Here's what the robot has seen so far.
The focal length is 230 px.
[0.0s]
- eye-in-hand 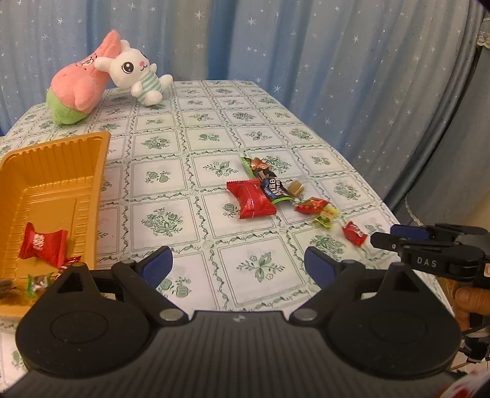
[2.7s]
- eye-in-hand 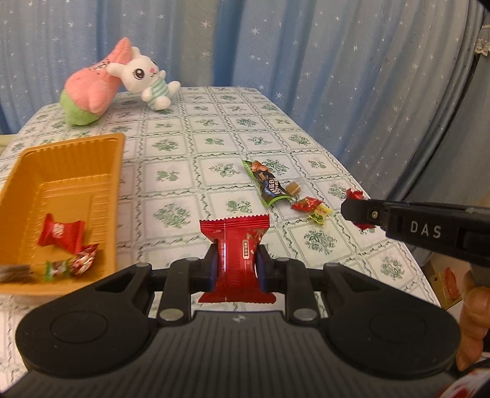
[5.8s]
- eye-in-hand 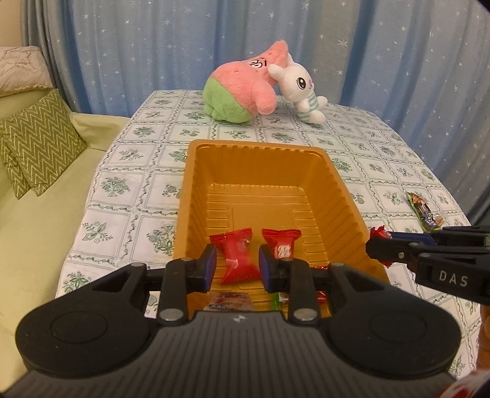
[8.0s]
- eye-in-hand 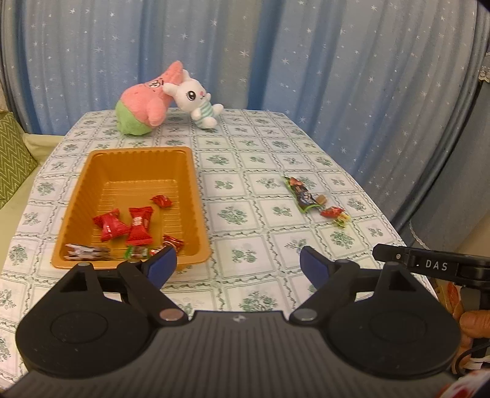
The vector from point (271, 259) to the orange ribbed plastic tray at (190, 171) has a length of 0.206 m.
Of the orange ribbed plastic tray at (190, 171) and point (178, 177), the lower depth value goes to the orange ribbed plastic tray at (190, 171).
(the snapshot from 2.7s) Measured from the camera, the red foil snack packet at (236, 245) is 0.146 m away.
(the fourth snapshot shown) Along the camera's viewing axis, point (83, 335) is 0.042 m out.
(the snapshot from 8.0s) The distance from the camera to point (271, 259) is 0.357 m.
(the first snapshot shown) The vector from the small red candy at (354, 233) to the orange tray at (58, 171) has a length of 0.462 m.
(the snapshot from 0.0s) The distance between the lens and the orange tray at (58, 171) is 0.284 m.
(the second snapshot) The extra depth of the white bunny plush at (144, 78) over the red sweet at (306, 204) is 0.122 m.
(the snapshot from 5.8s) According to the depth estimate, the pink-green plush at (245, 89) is 0.439 m from the camera.
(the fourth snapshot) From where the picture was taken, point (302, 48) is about 0.750 m away.
